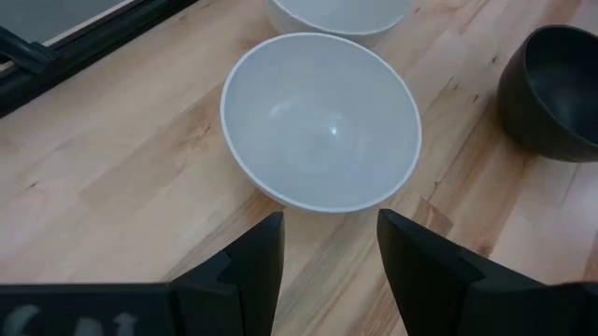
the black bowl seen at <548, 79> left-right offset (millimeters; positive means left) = -272
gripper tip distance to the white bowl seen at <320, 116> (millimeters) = 188
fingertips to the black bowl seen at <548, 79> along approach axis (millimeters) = 262
